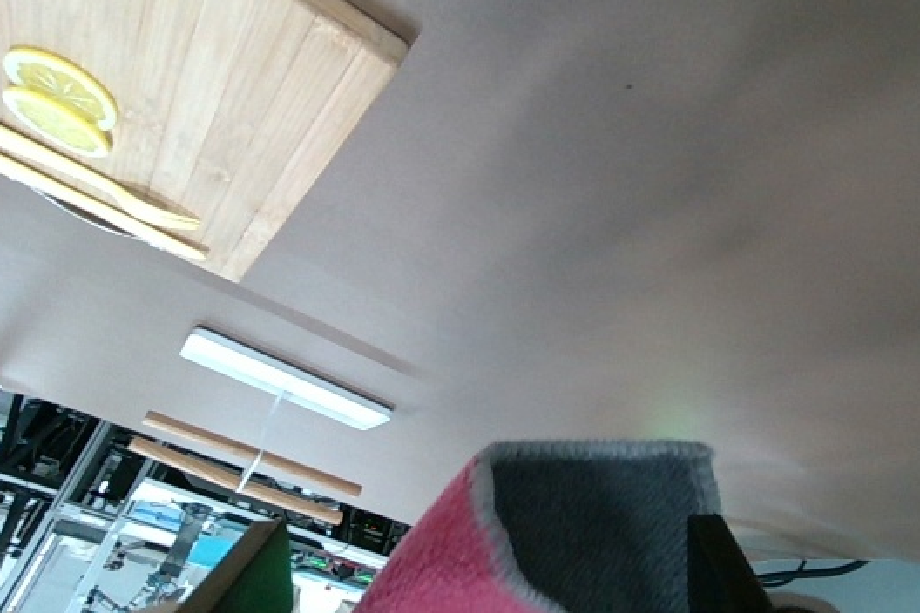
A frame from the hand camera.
Straight-line distance, gripper fingertips to the cloth at x=551, y=592, in inches? -> 2.7 inches
